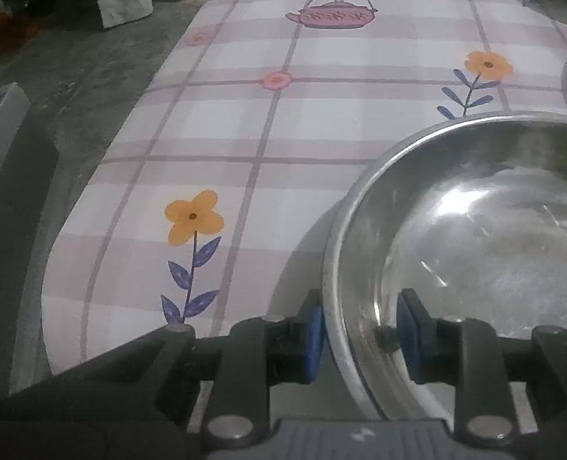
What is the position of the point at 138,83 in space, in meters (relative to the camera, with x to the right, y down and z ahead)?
(-0.438, -0.416, 1.195)

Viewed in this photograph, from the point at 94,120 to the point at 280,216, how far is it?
1090 millimetres

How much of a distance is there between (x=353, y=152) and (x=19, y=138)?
54.0 centimetres

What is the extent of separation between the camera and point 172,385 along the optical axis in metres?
0.08

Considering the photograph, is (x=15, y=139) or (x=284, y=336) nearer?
(x=284, y=336)

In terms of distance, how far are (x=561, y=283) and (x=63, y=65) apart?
163.4 cm

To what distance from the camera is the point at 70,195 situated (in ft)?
2.20

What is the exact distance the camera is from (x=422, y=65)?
0.914 feet

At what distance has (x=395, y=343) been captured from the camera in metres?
0.16

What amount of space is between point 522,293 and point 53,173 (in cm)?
67.4

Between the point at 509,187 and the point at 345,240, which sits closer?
the point at 345,240

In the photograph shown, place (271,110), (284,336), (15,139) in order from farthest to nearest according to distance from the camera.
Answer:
(15,139), (271,110), (284,336)

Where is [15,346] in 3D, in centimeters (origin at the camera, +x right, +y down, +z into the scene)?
(-35.2, 15.3, 47.8)

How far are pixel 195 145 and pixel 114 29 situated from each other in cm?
149.6

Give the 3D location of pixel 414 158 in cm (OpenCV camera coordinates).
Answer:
(5.8, -3.1, 18.6)

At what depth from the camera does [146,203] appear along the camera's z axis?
24.0 cm

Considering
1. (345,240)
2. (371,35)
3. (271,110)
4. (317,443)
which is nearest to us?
(317,443)

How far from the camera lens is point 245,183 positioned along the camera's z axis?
0.778 feet

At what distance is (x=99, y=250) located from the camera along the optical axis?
225 mm

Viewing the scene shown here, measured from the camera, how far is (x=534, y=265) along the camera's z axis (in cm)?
17.4

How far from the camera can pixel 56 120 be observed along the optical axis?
45.86 inches

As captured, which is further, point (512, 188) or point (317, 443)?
point (512, 188)

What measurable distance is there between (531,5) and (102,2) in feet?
4.96
